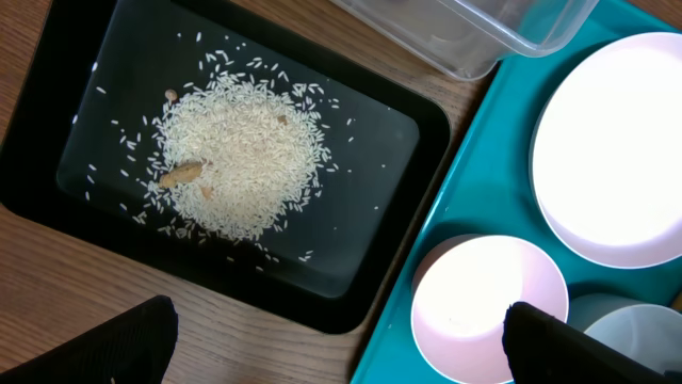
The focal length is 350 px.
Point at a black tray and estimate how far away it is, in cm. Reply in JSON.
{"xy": [318, 291], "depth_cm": 29.4}
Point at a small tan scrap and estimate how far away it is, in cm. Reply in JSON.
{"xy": [188, 171], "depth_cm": 26.8}
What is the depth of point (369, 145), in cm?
27.8
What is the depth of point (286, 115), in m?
0.269
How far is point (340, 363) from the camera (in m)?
0.308
